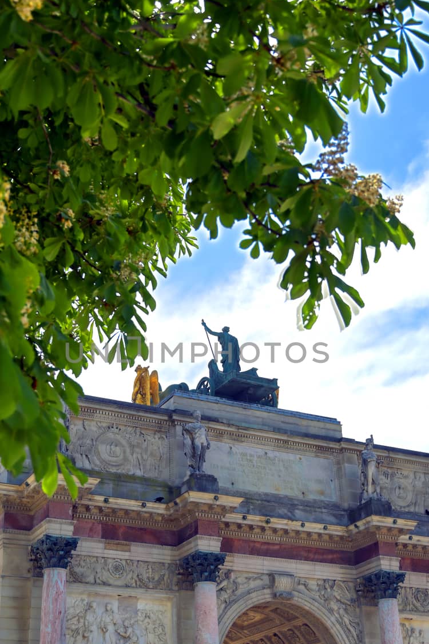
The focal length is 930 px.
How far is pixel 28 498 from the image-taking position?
1062 inches

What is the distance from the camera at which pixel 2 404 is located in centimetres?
459

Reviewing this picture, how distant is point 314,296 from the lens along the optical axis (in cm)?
718

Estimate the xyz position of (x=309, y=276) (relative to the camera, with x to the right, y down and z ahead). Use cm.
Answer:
(73, -34, 710)

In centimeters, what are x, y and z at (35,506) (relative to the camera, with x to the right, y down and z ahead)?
(-525, 541, 2696)

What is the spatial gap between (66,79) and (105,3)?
78cm

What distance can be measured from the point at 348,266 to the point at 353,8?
2.08 metres

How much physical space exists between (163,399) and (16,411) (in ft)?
93.3

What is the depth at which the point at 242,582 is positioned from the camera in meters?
29.8

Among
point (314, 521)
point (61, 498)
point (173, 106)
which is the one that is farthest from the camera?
point (314, 521)

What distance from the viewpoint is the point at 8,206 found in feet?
25.7

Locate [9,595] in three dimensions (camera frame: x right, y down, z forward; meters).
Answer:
(-5.88, 7.86, 26.23)

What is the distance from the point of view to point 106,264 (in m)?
9.39

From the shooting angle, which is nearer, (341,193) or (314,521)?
(341,193)

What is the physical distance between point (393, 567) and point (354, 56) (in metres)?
26.4

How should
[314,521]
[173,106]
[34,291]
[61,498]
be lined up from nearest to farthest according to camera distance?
1. [34,291]
2. [173,106]
3. [61,498]
4. [314,521]

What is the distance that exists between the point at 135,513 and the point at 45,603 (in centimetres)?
442

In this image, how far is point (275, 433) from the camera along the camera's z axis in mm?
32887

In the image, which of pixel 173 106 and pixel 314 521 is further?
pixel 314 521

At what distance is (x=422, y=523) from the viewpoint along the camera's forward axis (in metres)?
34.4

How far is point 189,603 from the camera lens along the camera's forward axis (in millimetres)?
28490

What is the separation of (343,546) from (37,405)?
28891mm

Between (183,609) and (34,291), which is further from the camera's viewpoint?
(183,609)
